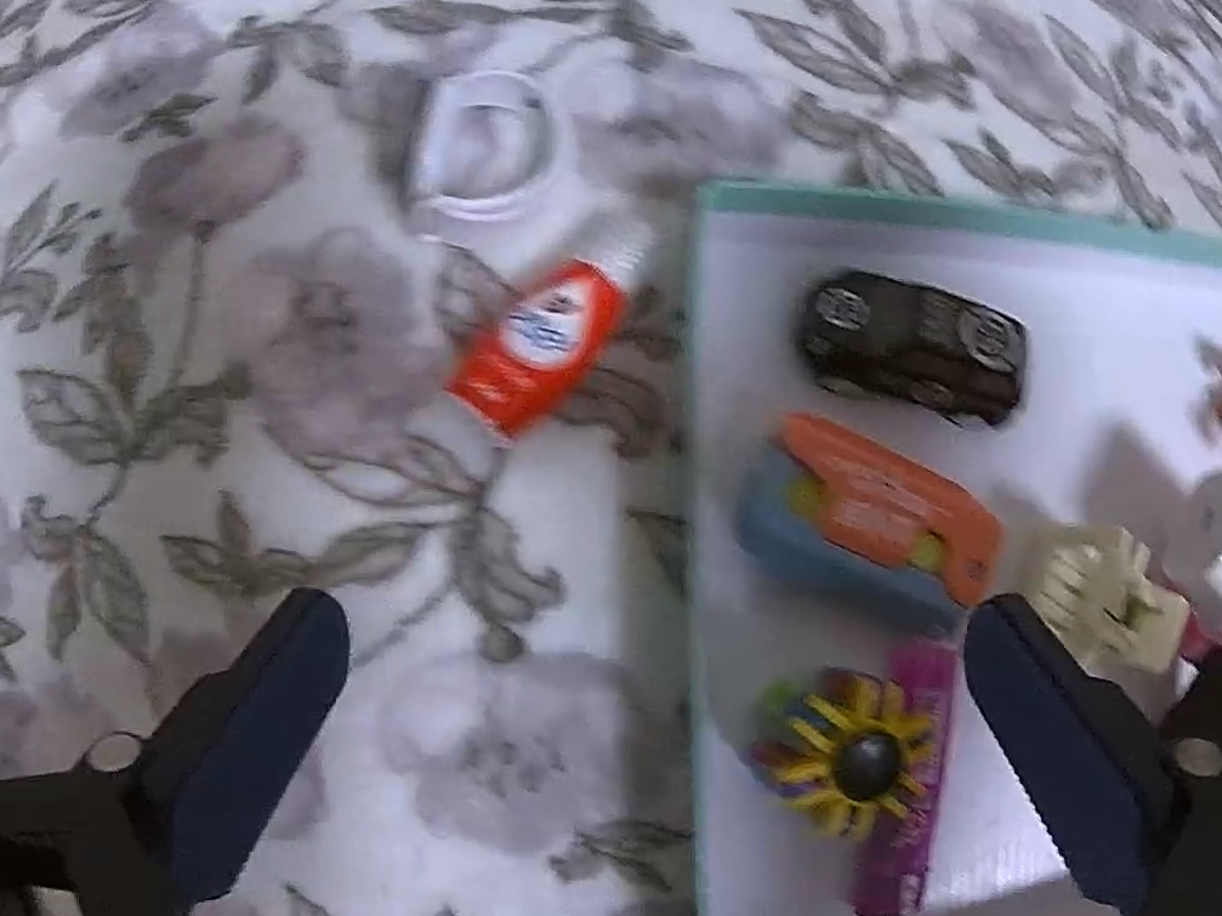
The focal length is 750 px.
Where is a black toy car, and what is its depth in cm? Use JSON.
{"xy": [924, 346], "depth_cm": 19.2}
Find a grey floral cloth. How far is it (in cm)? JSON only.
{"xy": [61, 329], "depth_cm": 19.4}
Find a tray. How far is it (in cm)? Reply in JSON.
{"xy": [1112, 433], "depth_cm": 22.1}
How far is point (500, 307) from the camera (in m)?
0.214
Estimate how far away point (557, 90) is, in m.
0.237
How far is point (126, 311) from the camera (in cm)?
19.9
